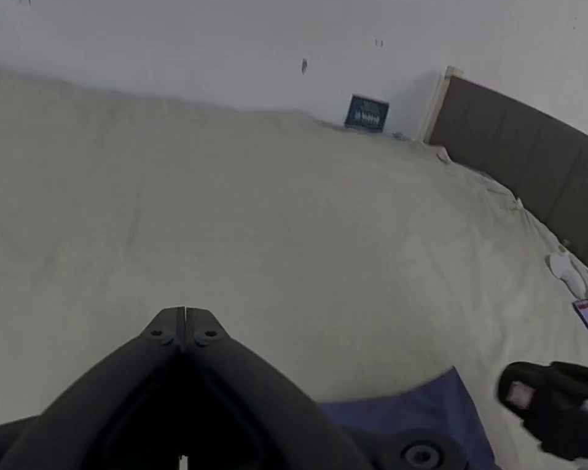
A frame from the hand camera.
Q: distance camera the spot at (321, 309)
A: About 41.5cm.
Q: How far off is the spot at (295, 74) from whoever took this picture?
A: About 112.2cm.
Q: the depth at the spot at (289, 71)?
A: About 110.8cm.
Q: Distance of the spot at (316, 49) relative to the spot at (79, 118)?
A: About 83.0cm.
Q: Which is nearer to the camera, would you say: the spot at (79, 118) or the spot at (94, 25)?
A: The spot at (79, 118).
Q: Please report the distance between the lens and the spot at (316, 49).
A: About 109.2cm.
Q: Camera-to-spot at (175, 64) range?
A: About 96.8cm.
